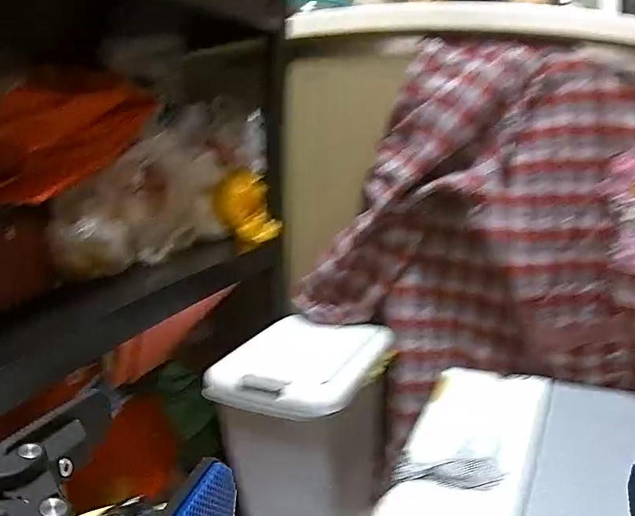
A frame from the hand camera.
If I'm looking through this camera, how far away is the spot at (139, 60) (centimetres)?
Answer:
76.2
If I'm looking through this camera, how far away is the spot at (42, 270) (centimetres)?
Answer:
54.1
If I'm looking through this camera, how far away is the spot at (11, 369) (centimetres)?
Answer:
36.9
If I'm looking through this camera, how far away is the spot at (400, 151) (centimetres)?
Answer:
66.5
